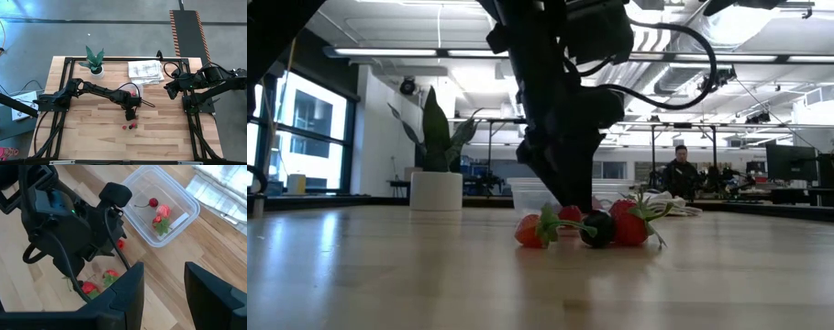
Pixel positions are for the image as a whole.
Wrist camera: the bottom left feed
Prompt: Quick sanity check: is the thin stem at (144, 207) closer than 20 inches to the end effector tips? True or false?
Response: True.

